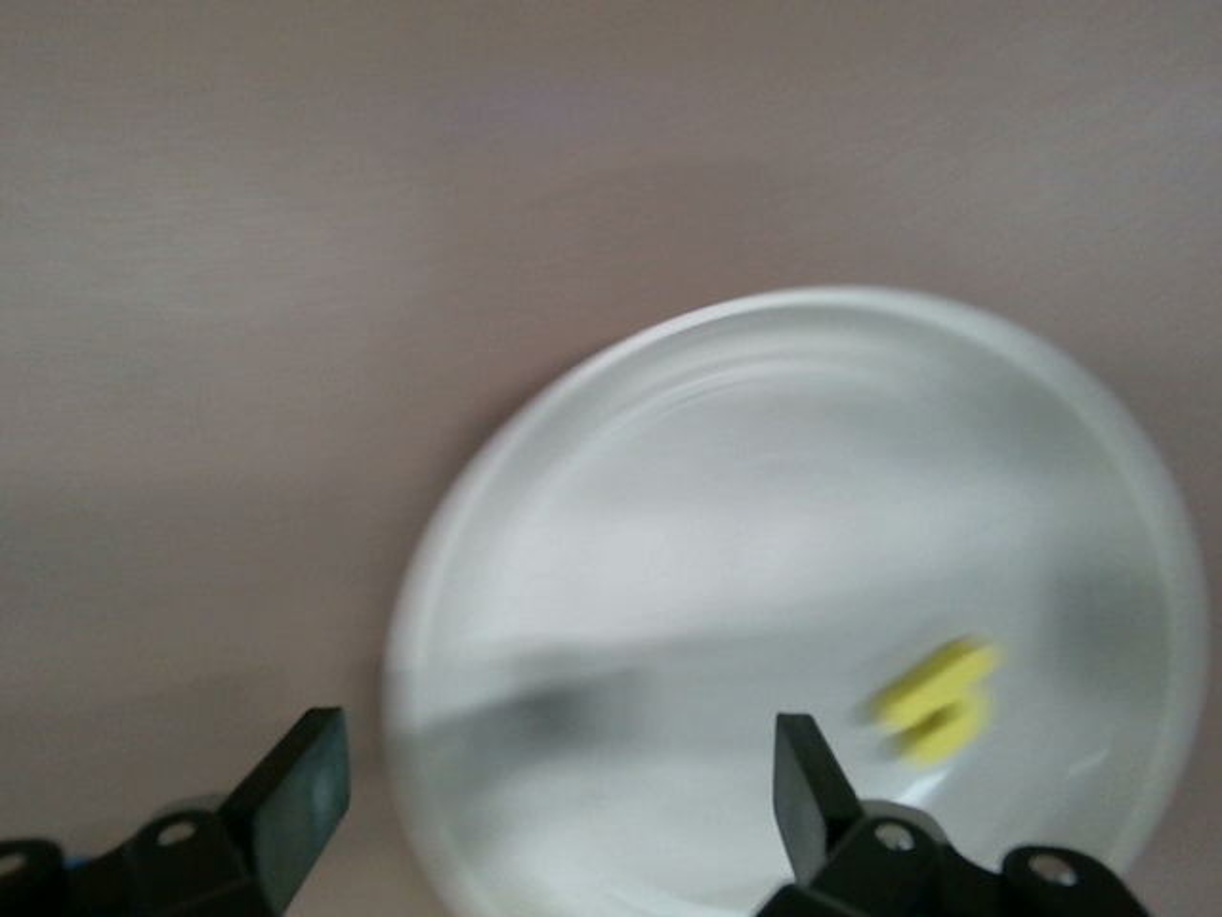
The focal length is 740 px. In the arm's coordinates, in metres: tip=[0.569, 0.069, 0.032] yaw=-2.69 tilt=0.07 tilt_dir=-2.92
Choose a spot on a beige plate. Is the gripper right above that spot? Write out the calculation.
Beige plate: at (629, 497)
Spot straight below the gripper: (566, 673)
Error right in the picture ≈ 0.017 m
Error up in the picture ≈ 0.047 m
Picture right, in the arm's axes = (cos(yaw), sin(yaw)) = (cos(-2.69), sin(-2.69)) = (-0.900, -0.436)
Picture up, in the arm's axes = (-sin(yaw), cos(yaw)) = (0.436, -0.900)
Move = error right × picture right + error up × picture up = 0.017 × (-0.900, -0.436) + 0.047 × (0.436, -0.900) = (0.005, -0.050) m
Target = tip + move = (0.569, 0.069) + (0.005, -0.050) = (0.574, 0.019) m
Length of the move = √(0.005² + (-0.050)²) = 0.050 m
Lined up (within 0.02 m)? 0.050 ≥ 0.02, so no
